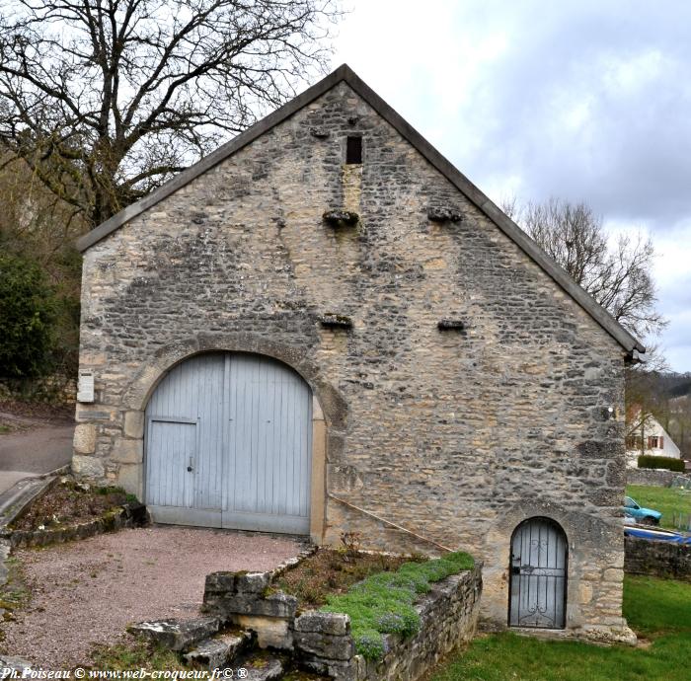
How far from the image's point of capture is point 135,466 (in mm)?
10680

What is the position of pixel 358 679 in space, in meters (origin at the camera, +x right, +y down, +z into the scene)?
(0.10, 2.65, 5.64)

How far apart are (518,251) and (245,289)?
12.9ft

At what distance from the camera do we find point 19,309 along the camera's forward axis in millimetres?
17391

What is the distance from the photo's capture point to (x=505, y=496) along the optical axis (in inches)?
387

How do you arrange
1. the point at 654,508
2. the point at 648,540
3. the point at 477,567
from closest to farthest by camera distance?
the point at 477,567
the point at 648,540
the point at 654,508

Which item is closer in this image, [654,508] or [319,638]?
[319,638]

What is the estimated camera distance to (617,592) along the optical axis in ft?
31.4

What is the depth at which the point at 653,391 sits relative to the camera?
3641 centimetres

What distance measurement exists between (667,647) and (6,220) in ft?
59.1

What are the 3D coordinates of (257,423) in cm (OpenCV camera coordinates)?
(-130, 123, 1066)

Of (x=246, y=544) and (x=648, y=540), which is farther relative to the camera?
(x=648, y=540)

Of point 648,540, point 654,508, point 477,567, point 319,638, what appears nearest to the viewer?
point 319,638

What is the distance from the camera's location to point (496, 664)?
8.34m

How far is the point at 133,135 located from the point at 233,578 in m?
12.4

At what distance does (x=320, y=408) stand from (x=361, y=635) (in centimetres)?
461

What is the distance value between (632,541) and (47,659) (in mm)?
13539

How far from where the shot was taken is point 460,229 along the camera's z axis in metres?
10.1

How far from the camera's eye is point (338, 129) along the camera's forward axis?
1040 cm

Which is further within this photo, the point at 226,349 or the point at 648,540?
the point at 648,540

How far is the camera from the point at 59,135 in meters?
13.7

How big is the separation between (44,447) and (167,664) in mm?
9556

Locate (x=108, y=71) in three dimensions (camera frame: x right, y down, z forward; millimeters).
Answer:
(-5144, -5829, 15664)
